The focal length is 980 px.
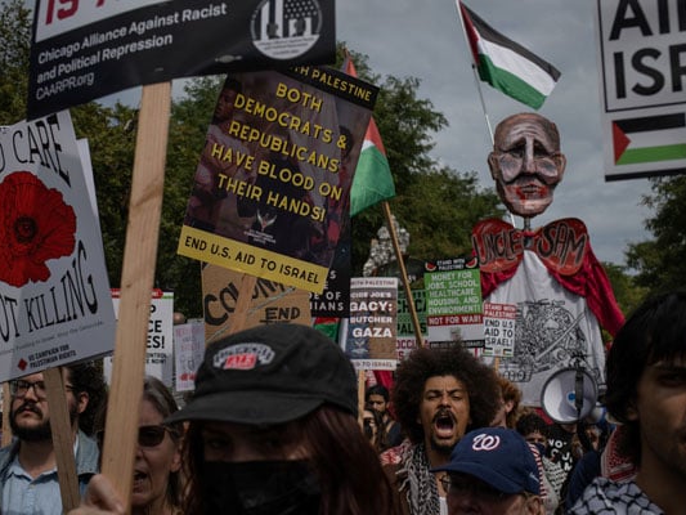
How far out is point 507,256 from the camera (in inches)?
670

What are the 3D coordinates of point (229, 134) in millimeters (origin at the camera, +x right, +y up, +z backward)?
(-565, 613, -4893)

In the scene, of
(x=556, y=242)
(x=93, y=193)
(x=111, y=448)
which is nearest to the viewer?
(x=111, y=448)

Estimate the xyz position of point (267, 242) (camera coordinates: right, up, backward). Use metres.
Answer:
(-0.38, 0.07, -4.86)

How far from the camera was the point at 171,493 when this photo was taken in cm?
395

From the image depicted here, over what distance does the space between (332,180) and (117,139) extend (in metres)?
21.4

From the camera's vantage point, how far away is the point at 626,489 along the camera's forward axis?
7.80 feet

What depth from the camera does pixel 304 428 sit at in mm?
2292

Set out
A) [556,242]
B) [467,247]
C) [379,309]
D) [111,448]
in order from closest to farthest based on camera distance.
[111,448], [379,309], [556,242], [467,247]

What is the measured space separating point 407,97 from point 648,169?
121 feet

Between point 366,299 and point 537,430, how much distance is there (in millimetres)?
2647

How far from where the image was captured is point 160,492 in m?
3.79

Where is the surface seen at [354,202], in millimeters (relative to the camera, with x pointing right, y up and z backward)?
(106, 504, -9058)

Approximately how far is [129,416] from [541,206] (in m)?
15.2

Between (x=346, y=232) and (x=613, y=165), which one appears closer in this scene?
(x=613, y=165)

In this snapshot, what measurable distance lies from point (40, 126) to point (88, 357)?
0.97m

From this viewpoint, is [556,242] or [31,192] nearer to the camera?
[31,192]

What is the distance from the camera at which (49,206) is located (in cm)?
371

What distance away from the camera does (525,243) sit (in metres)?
17.0

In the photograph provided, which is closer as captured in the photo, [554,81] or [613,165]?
[613,165]

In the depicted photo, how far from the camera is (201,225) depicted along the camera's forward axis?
481 centimetres

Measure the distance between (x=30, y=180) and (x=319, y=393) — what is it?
2.03 meters

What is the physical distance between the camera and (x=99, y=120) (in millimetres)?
25906
